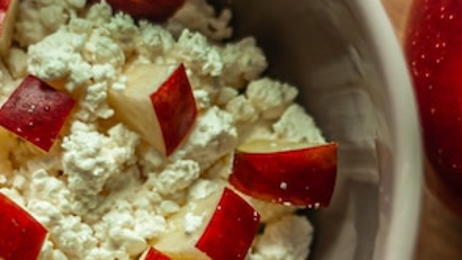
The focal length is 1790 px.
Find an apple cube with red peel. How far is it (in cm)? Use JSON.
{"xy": [285, 173], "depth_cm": 38.4}
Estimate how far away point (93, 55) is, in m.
0.38
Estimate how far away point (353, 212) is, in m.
0.39
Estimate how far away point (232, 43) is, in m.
0.40
